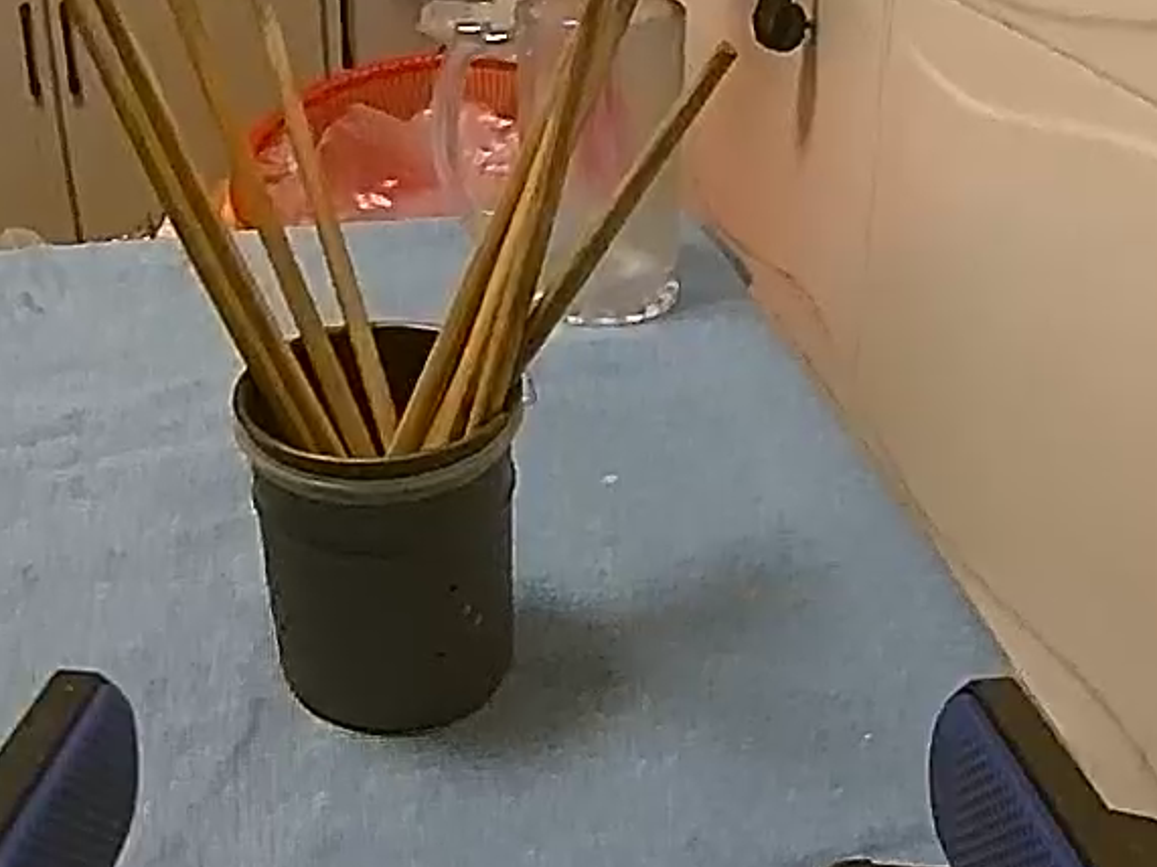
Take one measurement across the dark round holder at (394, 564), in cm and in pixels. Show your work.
Actual size ≈ 7.0 cm
Edges: (264, 553), (511, 562)
Apparent size = √((511 − 264)² + (562 − 553)²) = 247 px
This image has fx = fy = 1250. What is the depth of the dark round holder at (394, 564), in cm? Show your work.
Depth = focal length × actual size / apparent size = 1250 × 7.0 / 247 = 35.4 cm
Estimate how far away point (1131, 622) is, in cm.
47.1
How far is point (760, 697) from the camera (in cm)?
37.3
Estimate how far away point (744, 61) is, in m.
0.949
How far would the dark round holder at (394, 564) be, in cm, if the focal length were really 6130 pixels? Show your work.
Depth = focal length × actual size / apparent size = 6130 × 7.0 / 247 = 173.7 cm
